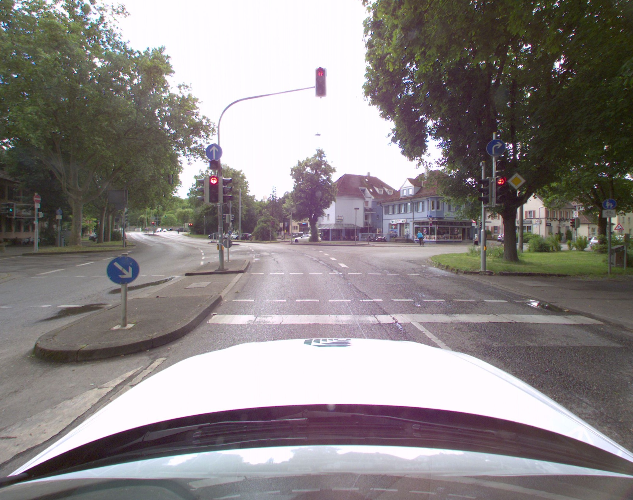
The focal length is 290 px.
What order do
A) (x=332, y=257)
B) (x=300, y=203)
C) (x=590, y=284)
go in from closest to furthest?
(x=590, y=284), (x=332, y=257), (x=300, y=203)

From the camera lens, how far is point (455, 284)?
8328mm

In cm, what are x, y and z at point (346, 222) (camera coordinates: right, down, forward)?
(607, -544, 5737)

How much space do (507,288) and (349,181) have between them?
55532 millimetres

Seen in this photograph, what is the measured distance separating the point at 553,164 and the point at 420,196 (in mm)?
33664

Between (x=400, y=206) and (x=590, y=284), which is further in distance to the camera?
(x=400, y=206)

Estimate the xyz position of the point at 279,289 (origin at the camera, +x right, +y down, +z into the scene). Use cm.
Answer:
(-97, 99, 763)

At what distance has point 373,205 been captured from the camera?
5993 cm

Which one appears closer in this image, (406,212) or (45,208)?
(45,208)

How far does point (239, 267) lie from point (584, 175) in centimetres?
2449

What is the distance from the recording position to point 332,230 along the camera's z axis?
58065mm

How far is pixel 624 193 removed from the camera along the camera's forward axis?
70.7 feet

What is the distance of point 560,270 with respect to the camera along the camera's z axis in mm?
11207

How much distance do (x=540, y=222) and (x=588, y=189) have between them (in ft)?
99.6

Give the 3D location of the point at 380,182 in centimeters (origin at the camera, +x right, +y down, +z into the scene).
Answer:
(1459, -1526, 6459)

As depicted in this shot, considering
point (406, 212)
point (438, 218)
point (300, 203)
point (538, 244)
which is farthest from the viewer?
point (406, 212)

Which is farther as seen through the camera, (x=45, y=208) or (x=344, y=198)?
(x=344, y=198)

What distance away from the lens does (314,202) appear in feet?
122

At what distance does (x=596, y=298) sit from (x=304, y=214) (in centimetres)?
3226

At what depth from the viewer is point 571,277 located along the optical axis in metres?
10.4

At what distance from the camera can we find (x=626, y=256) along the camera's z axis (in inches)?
521

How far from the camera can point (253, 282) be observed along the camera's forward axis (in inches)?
337

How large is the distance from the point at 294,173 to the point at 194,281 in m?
31.6
